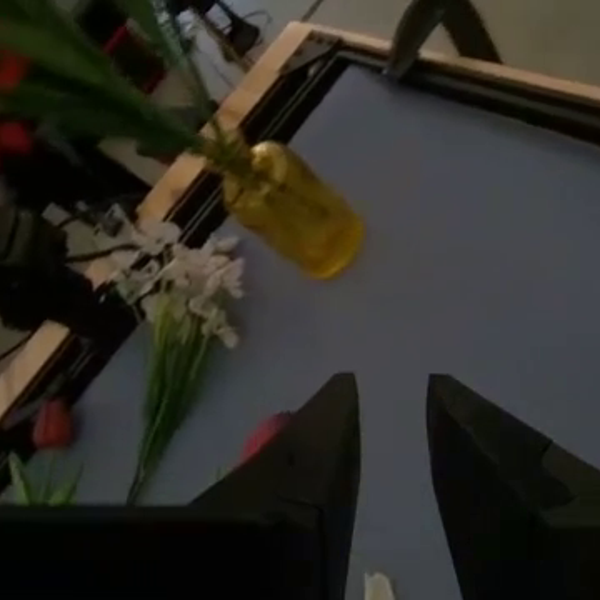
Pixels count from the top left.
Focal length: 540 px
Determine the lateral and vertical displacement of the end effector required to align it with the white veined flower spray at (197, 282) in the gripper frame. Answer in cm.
13.4 cm left / 8.6 cm down

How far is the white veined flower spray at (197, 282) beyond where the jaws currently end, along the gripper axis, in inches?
around 13.1 in

